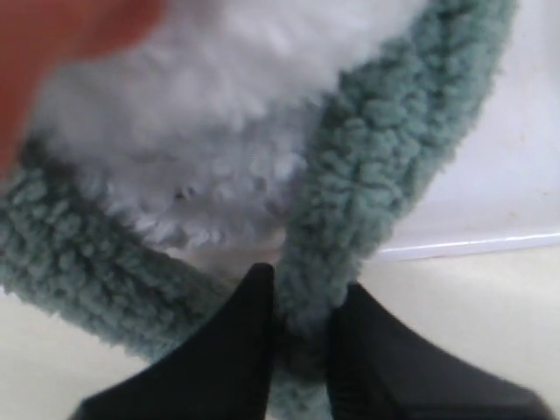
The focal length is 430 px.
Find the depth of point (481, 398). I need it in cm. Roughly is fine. 5 cm
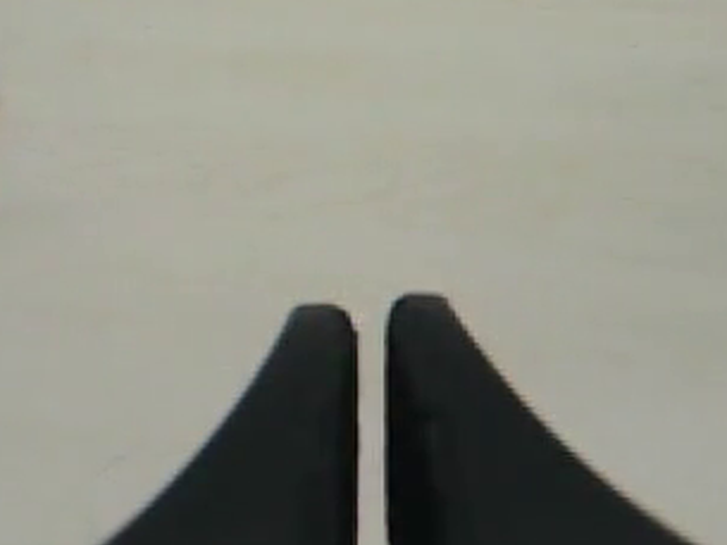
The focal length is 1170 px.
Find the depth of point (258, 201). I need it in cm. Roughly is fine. 42 cm
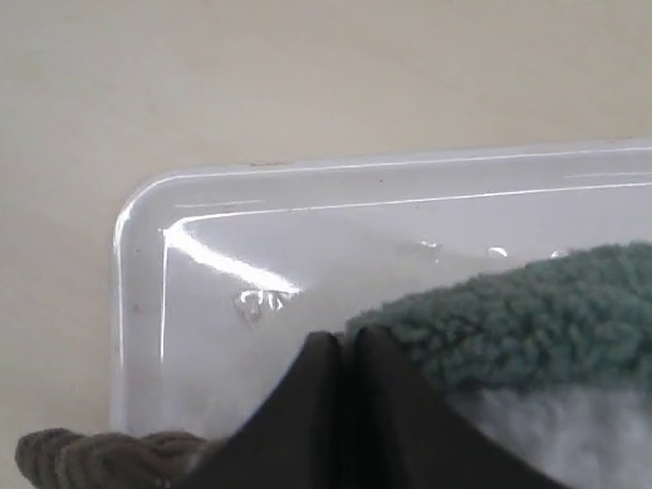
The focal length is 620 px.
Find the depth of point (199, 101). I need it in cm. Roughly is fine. 27 cm
